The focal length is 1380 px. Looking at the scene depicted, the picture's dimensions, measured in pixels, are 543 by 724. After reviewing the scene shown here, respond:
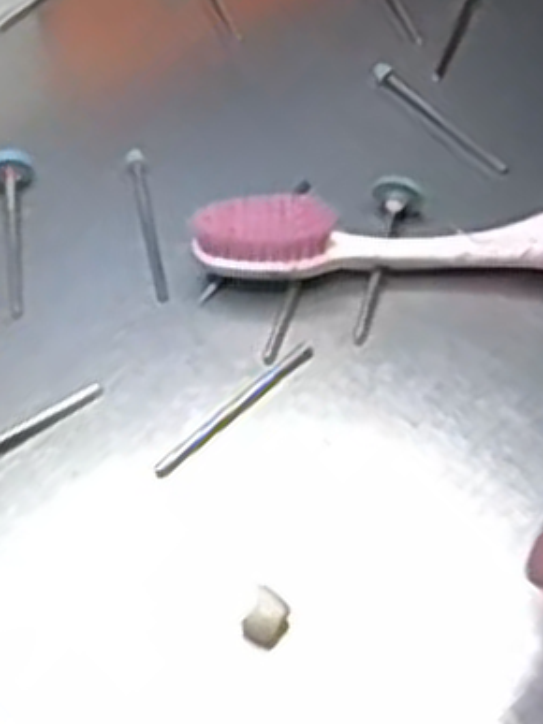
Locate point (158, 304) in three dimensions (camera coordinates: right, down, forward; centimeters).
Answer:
(-2.6, -1.3, 31.1)

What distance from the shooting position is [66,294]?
1.030 feet

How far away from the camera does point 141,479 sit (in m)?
0.28

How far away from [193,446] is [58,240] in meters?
0.07

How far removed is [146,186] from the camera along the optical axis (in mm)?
331

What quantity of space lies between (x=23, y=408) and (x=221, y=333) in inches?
1.84

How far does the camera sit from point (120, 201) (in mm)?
329

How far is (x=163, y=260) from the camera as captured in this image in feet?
1.04

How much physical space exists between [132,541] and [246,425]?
1.37 inches

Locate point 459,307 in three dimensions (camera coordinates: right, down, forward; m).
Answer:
(0.041, -0.012, 0.308)

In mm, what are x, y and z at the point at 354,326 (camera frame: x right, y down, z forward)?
(18, -8, 306)

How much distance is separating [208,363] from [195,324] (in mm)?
11

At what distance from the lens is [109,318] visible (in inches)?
12.17

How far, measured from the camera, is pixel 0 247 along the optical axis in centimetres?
32.1

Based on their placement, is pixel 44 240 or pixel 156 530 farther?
pixel 44 240

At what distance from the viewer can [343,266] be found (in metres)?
0.31

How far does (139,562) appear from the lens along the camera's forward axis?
27.9 centimetres

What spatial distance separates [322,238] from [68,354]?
6.1cm

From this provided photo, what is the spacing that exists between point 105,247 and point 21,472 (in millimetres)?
62
